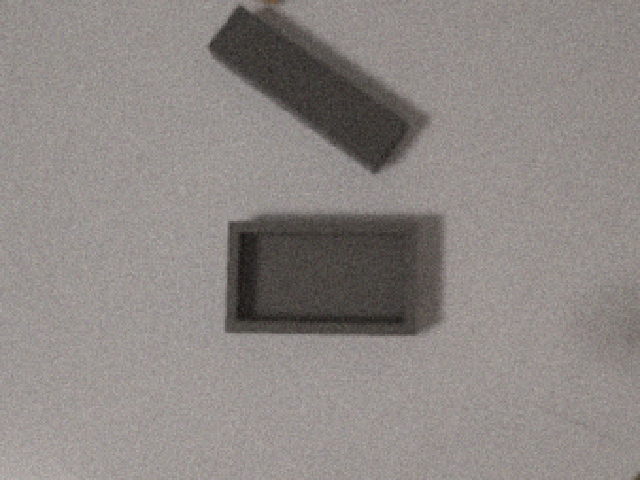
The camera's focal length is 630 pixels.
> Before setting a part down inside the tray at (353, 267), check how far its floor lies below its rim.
0.8cm
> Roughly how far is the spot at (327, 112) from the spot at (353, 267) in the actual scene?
6.7cm
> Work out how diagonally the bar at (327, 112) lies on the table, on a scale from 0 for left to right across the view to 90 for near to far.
38°
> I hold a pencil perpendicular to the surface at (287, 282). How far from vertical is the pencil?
0°
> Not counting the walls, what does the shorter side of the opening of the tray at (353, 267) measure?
3.8cm
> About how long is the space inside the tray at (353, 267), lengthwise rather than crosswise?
7.0cm
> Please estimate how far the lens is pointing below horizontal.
78°
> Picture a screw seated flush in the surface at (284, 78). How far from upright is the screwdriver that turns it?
0°
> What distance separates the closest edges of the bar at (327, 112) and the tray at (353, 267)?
2.3cm
